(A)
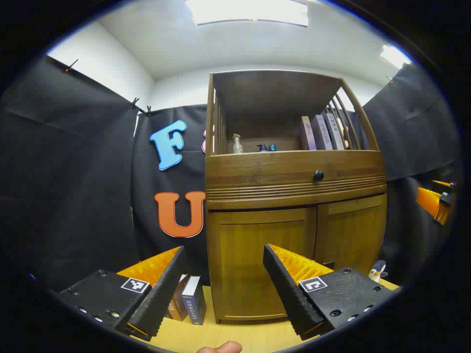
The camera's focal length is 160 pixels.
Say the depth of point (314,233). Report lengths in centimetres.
33.8cm
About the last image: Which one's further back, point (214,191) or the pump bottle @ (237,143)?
the pump bottle @ (237,143)
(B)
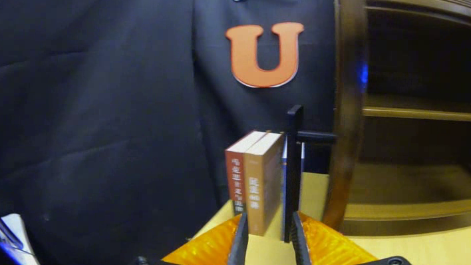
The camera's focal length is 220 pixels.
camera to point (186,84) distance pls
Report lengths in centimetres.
78.7cm
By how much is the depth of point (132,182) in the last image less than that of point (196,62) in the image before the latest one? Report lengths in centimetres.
77.3cm
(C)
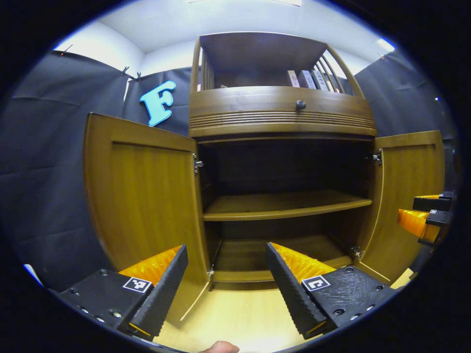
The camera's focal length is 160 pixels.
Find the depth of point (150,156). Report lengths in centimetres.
20.5cm
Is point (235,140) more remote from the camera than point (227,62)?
no
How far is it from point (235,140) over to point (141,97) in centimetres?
90.7cm
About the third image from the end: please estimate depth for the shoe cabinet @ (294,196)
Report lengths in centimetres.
35.6cm
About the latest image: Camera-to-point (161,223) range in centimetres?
22.2cm
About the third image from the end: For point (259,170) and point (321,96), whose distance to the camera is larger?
point (321,96)
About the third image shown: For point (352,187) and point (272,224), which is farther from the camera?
point (272,224)
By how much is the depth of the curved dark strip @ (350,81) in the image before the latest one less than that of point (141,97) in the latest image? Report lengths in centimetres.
48.9cm
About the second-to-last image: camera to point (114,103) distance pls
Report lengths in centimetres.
60.6cm
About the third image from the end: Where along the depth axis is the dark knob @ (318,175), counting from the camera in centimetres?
35.0cm
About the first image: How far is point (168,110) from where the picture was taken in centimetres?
99.8cm
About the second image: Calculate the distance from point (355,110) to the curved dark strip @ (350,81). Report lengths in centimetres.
5.7cm
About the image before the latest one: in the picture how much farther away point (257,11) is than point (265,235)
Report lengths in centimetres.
24.2cm
